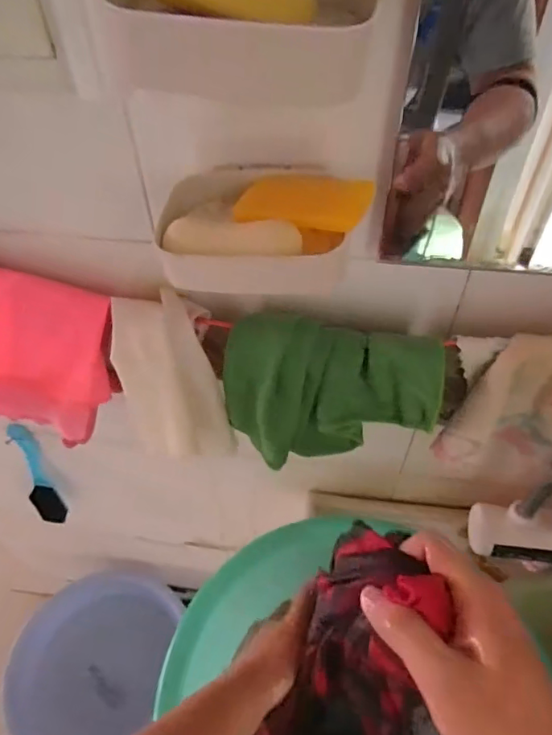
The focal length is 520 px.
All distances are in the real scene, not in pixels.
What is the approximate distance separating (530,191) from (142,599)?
1.689 m

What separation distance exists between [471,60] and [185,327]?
0.637 m

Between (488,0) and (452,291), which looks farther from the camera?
(488,0)

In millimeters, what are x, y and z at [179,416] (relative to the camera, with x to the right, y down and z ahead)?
(-81, 41, 443)

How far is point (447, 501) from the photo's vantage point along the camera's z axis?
677 millimetres

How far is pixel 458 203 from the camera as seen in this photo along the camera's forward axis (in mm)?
1975

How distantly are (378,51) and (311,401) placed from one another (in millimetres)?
255

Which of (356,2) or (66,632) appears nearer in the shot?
(356,2)

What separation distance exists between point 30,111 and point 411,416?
1.971 feet

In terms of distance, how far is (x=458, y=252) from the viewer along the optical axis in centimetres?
188.4

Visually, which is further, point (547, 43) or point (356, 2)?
point (547, 43)

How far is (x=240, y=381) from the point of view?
458 mm

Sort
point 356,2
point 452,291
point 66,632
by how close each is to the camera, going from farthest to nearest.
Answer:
point 66,632 → point 452,291 → point 356,2

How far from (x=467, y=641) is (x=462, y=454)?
0.220 m

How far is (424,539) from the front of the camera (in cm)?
29.8

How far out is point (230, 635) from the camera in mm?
511

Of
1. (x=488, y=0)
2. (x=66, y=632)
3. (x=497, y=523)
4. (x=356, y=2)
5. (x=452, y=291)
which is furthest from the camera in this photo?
(x=66, y=632)

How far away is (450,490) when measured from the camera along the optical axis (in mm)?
674

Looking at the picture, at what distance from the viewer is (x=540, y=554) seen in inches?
23.25

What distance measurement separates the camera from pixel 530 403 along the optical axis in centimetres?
45.5

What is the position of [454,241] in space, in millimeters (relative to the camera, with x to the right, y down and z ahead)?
(642, -453, 1884)

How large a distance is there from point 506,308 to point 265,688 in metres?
0.373

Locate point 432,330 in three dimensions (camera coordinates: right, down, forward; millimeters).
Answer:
(137, -32, 459)
